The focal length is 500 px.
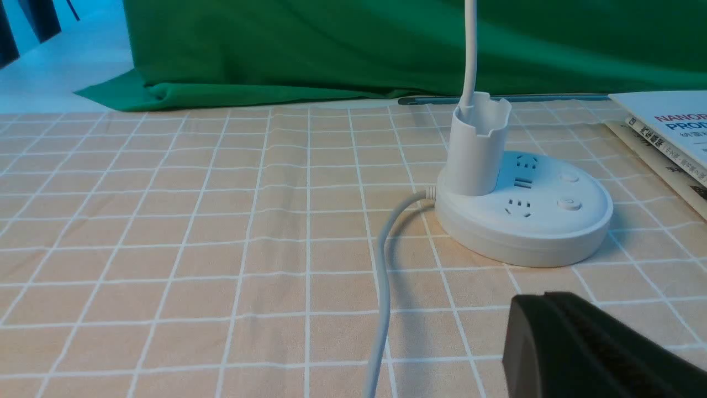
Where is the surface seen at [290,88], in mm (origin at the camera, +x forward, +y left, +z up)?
(676, 89, 158)

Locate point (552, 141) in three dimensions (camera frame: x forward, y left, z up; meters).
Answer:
(0.556, -0.218, 0.071)

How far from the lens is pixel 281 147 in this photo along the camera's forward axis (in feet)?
1.815

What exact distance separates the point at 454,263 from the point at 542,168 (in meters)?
0.125

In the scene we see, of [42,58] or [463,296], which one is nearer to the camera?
[463,296]

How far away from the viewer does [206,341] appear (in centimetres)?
31.9

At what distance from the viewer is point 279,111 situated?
638 millimetres

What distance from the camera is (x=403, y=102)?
0.671 meters

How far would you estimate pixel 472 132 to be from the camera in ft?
1.213

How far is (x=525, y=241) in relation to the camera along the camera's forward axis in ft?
1.203

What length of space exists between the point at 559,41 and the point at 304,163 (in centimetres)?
35.9

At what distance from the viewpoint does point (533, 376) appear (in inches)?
3.80

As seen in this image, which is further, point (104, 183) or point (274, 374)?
point (104, 183)

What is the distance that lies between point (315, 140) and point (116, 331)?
0.310m

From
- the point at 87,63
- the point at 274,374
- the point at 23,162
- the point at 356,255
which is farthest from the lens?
the point at 87,63

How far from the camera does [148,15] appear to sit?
0.630 m

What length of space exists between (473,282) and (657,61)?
47.7 centimetres

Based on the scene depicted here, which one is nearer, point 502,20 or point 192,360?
point 192,360

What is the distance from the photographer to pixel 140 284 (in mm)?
364

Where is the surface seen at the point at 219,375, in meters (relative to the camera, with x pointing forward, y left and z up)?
(0.298, 0.081, -0.101)

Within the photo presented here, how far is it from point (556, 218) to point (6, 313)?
1.289 ft

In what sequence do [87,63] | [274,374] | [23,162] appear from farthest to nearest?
[87,63]
[23,162]
[274,374]

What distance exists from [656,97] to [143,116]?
593 millimetres
